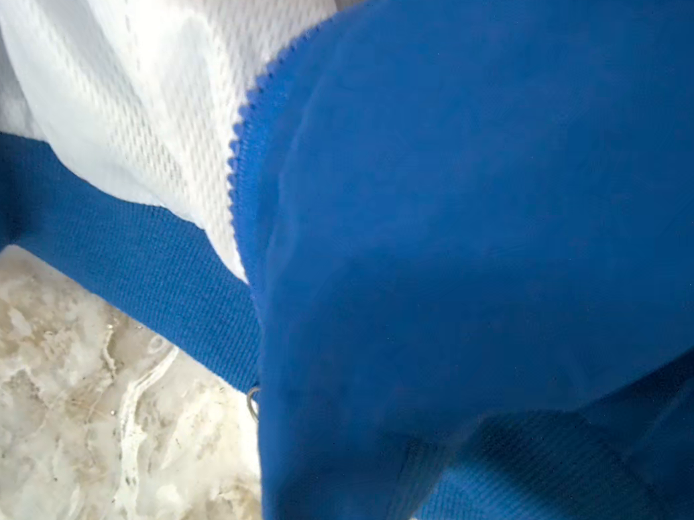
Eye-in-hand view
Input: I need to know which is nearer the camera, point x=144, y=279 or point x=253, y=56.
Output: point x=253, y=56
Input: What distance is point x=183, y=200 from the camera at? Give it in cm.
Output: around 13.2 cm
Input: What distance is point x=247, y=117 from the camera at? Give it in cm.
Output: around 10.0 cm
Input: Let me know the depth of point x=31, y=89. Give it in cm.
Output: around 13.7 cm
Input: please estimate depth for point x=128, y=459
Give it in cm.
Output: around 18.2 cm
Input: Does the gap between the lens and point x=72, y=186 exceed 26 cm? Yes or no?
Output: no
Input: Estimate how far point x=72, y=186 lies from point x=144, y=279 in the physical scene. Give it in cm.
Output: around 3.8 cm
